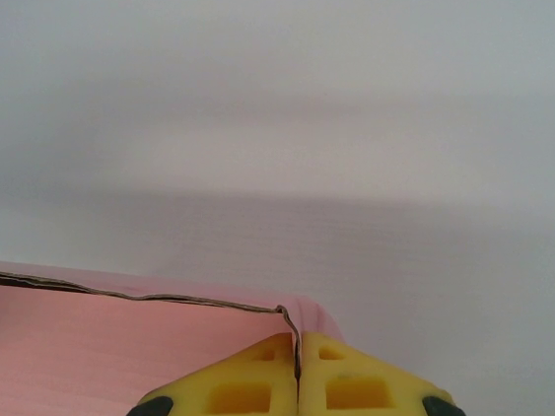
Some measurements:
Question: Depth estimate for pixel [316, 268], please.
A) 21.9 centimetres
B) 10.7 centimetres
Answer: A

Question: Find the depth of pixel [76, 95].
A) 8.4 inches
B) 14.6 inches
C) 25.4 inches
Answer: B

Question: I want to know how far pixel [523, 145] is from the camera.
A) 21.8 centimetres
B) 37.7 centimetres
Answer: A

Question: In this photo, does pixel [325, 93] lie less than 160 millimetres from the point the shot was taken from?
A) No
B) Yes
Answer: A

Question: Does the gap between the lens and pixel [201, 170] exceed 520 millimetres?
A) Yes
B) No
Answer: B

